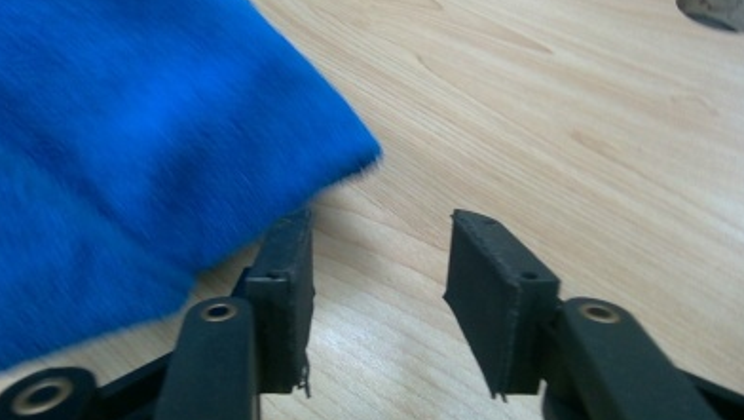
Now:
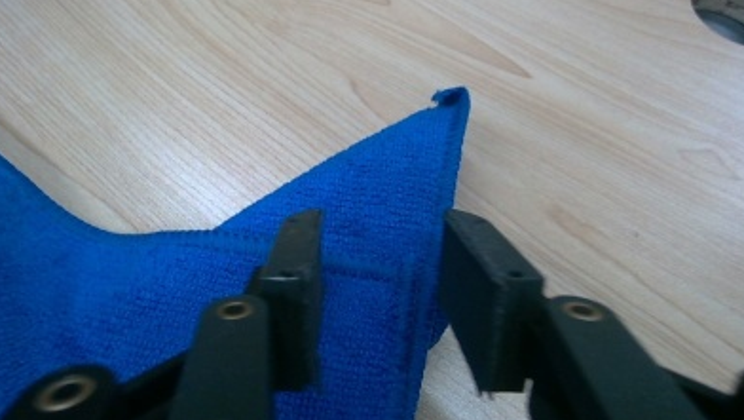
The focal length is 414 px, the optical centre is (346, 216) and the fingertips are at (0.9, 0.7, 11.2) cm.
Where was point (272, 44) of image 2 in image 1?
[358, 34]
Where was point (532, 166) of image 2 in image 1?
[556, 107]
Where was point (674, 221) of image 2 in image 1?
[668, 140]
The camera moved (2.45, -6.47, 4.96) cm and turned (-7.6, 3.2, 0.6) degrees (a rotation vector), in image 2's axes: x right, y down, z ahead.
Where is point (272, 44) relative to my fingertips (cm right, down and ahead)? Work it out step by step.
Same point in image 1: (358, 34)
Lens distortion: small
Corrected for the turn = (358, 34) rotated by (7.6, -3.2, -0.6) degrees = (333, -36)
Parallax in y = -36 - 44 = -80 px
Pixels from centre = -36 - 216 = -252 px
Depth = (focal length * move down - pixels from centre * move ahead) / parallax = (414 * (-6.47) - (-252) * 4.96) / (-80) = (-2678.58 - (-1249.92)) / (-80) = -1428.66 / (-80) = 17.9 cm
Right of the camera = (x - centre x) * depth / focal length = (272 - 346) * 17.9 / 414 = -3.2 cm
Down from the camera = (y - centre y) * depth / focal length = (44 - 216) * 17.9 / 414 = -7.4 cm
From the fingertips = (right, down, depth) - fingertips = (-3.2, -7.4, 17.9) - (0.9, 0.7, 11.2) = (-4.1, -8.1, 6.7) cm
Would the fingertips close on that exact spot? no
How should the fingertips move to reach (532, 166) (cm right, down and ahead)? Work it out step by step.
Same point in image 1: (556, 107)
Lens distortion: small
Corrected for the turn = (556, 107) rotated by (7.6, -3.2, -0.6) degrees = (535, 47)
Parallax in y = 47 - 166 = -119 px
Pixels from centre = 47 - 216 = -169 px
Depth = (focal length * move down - pixels from centre * move ahead) / parallax = (414 * (-6.47) - (-169) * 4.96) / (-119) = (-2678.58 - (-838.24)) / (-119) = -1840.34 / (-119) = 15.5 cm
Right of the camera = (x - centre x) * depth / focal length = (532 - 346) * 15.5 / 414 = 7.0 cm
Down from the camera = (y - centre y) * depth / focal length = (166 - 216) * 15.5 / 414 = -1.9 cm
From the fingertips = (right, down, depth) - fingertips = (7.0, -1.9, 15.5) - (0.9, 0.7, 11.2) = (6.1, -2.6, 4.3) cm
Would the fingertips close on that exact spot? no
